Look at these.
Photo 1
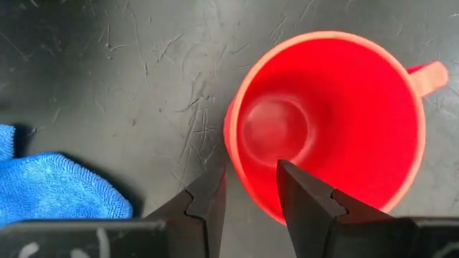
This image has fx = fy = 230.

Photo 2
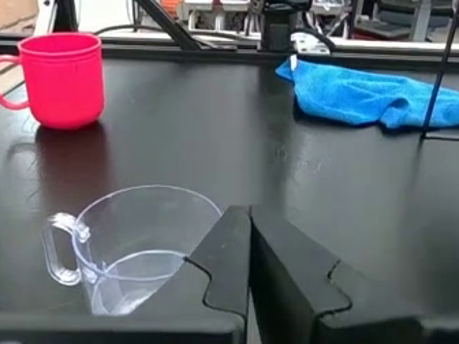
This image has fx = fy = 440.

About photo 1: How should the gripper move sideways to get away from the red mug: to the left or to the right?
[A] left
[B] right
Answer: A
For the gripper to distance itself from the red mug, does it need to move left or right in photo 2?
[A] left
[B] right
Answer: B
